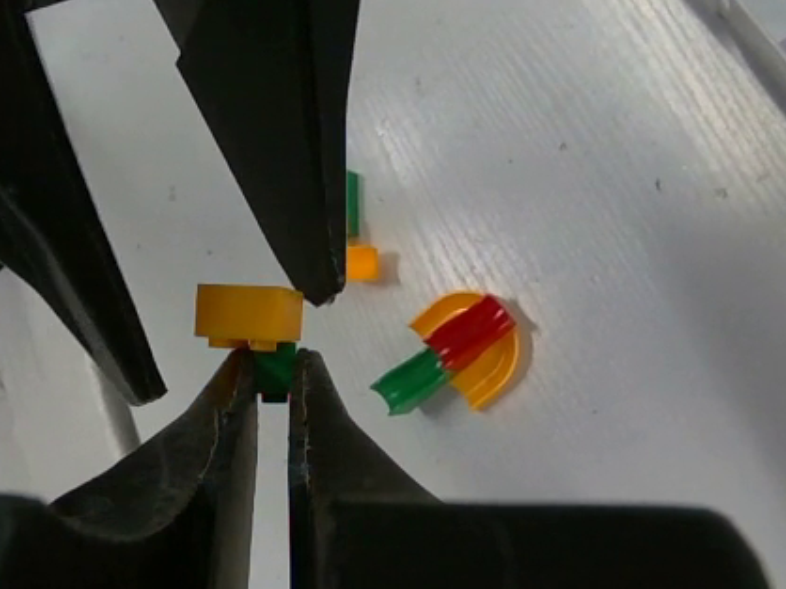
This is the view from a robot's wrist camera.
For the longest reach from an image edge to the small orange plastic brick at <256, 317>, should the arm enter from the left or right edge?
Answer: right
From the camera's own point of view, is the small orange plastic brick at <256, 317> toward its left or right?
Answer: left
